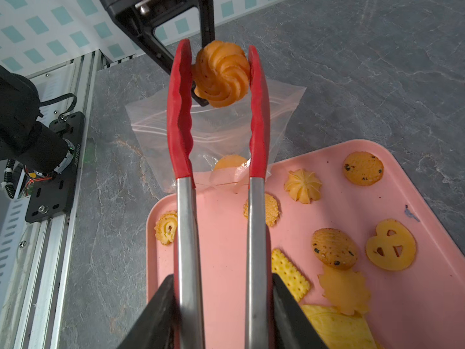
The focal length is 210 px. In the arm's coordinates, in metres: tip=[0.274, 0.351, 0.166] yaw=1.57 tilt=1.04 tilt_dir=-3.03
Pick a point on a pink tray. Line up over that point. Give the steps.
Pink tray: pixel (436, 318)
Spot straight below the gripper: (251, 305)
Gap right in the picture ~ 0.160 m
Gap up in the picture ~ -0.009 m
Picture right, in the arm's axes = (cos(yaw), sin(yaw)) = (cos(1.57), sin(1.57)) = (0.001, 1.000)
Picture up, in the arm's axes = (-sin(yaw), cos(yaw)) = (-1.000, 0.001)
Move = gap right * picture right + gap up * picture up = 0.160 * (0.001, 1.000) + (-0.009) * (-1.000, 0.001) = (0.009, 0.160) m
Target = tip + move = (0.274, 0.351) + (0.009, 0.160) = (0.283, 0.511) m
Distance to move = sqrt(0.009**2 + 0.160**2) = 0.160 m
Lined up already (within 0.02 m)? 0.160 >= 0.02, so no
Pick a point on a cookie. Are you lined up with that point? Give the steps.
Cookie: pixel (335, 249)
Spot straight below the gripper: (251, 305)
Gap right in the picture ~ 0.088 m
Gap up in the picture ~ 0.044 m
Picture right, in the arm's axes = (cos(yaw), sin(yaw)) = (cos(1.57), sin(1.57)) = (0.001, 1.000)
Picture up, in the arm's axes = (-sin(yaw), cos(yaw)) = (-1.000, 0.001)
Move = gap right * picture right + gap up * picture up = 0.088 * (0.001, 1.000) + 0.044 * (-1.000, 0.001) = (-0.044, 0.088) m
Target = tip + move = (0.274, 0.351) + (-0.044, 0.088) = (0.230, 0.439) m
Distance to move = sqrt((-0.044)**2 + 0.088**2) = 0.098 m
Lined up (within 0.02 m)? 0.098 >= 0.02, so no
